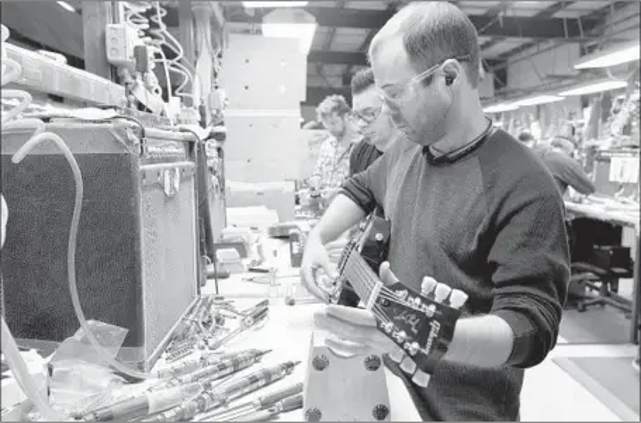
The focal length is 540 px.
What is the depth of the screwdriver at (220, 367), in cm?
111.5
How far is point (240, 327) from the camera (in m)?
1.470
